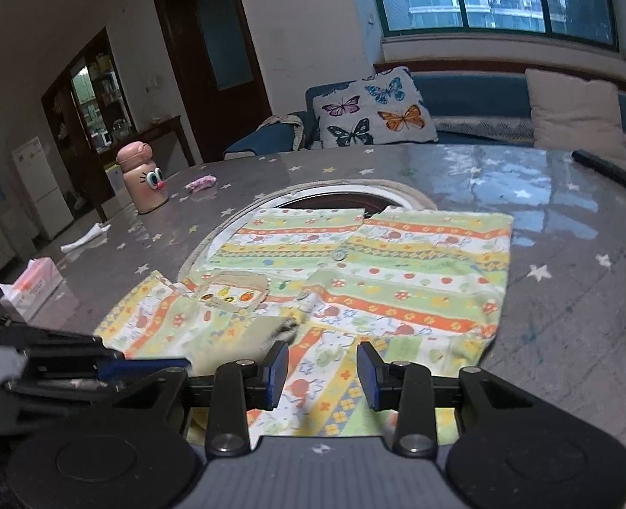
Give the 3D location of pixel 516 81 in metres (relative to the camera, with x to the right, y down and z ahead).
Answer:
(1.096, -0.963, 1.306)

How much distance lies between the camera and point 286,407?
18.9 cm

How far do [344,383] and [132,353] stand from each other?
0.603 feet

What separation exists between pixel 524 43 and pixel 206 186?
95.40 inches

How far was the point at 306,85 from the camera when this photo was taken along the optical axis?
2019 millimetres

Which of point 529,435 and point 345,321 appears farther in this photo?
point 345,321

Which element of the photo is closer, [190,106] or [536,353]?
[536,353]

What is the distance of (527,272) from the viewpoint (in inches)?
9.53

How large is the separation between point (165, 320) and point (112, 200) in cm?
440.3

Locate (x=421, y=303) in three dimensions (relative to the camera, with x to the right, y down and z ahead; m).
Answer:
(0.086, 0.038, 0.242)

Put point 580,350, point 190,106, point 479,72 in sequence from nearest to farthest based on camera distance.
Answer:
point 580,350 → point 479,72 → point 190,106

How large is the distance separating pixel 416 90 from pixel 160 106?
2.307 meters

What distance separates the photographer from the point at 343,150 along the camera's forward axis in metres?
0.637

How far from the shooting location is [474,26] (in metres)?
1.799

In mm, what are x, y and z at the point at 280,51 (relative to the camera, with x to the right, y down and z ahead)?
(-234, -1421, 1918)

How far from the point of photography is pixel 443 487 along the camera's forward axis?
0.039 meters

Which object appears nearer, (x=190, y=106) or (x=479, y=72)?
(x=479, y=72)

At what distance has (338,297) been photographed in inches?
10.74

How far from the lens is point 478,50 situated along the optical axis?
1.770 m

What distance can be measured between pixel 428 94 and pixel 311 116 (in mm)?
736

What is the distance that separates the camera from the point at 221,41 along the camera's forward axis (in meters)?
2.256

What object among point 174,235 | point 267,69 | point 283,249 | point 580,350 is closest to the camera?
point 580,350

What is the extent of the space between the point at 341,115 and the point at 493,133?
86.0 centimetres
